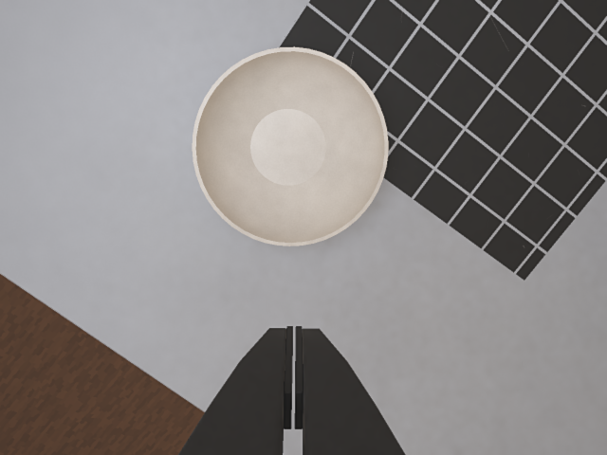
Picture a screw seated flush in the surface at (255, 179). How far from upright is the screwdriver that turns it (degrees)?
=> 40°
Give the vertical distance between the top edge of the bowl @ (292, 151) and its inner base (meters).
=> 0.037 m
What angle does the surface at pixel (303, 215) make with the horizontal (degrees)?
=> 50°
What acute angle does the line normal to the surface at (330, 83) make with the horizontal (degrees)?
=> 36°
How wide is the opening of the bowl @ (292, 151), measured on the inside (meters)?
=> 0.099 m
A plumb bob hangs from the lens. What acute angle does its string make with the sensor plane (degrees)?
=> 76°
